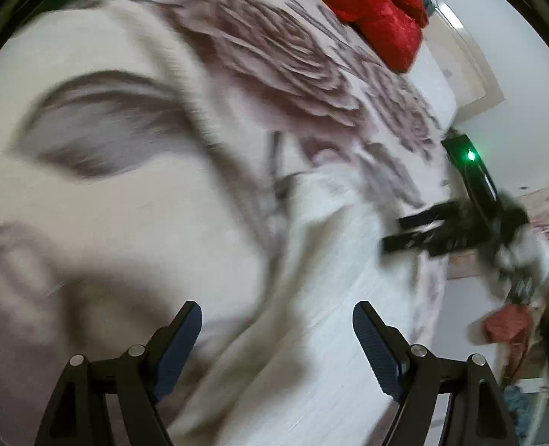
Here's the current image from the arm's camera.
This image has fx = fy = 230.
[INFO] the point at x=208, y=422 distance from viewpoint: 5 inches
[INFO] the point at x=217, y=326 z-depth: 7 inches
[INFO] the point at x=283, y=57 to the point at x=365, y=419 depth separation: 5 inches
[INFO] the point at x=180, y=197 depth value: 8 inches
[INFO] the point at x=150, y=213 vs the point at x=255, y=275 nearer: The point at x=150, y=213
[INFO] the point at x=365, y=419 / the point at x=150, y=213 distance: 14 inches
